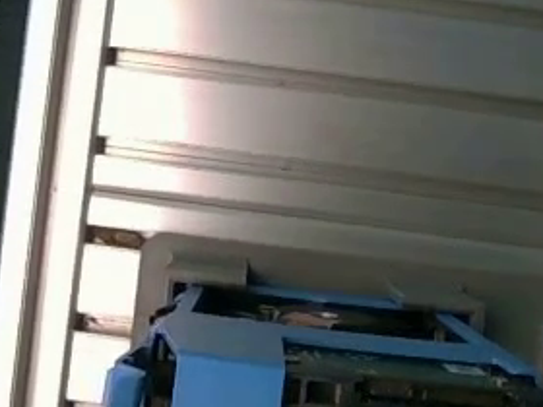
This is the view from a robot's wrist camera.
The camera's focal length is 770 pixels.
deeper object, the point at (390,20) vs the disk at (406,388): point at (390,20)
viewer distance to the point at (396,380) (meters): 0.191
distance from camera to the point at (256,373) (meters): 0.184
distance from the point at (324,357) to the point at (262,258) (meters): 0.137
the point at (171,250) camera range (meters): 0.336
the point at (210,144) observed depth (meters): 0.341
